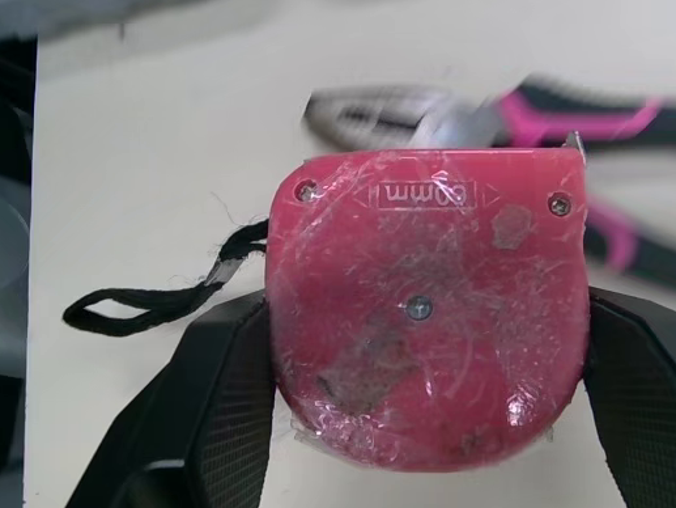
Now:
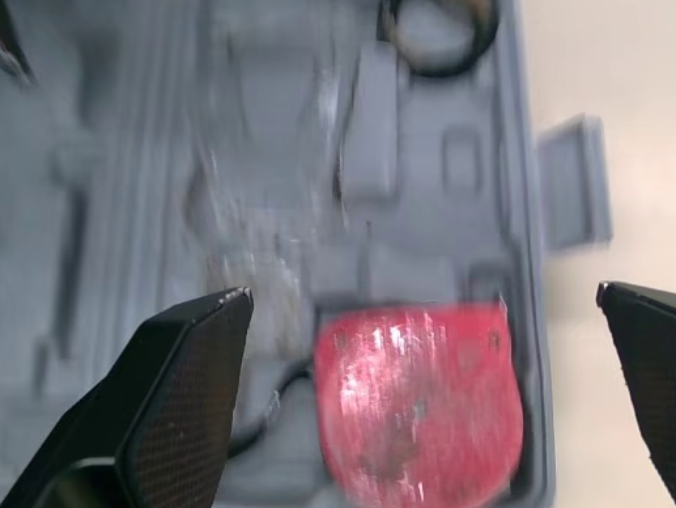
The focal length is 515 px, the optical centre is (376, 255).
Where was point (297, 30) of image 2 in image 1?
out of view
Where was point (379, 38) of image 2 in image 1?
out of view
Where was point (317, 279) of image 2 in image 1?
out of view
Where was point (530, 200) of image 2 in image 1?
out of view
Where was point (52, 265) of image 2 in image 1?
out of view
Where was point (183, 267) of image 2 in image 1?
out of view
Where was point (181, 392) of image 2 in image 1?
on the gripper
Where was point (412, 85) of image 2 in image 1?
out of view
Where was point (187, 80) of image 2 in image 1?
out of view
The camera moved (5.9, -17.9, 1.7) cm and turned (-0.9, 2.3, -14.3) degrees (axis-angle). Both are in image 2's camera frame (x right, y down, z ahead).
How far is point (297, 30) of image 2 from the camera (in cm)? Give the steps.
Same point in image 1: out of view, so can't triangulate
Depth ≈ 19.0 cm
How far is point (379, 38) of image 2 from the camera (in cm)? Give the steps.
Same point in image 1: out of view, so can't triangulate
Depth ≈ 19.0 cm
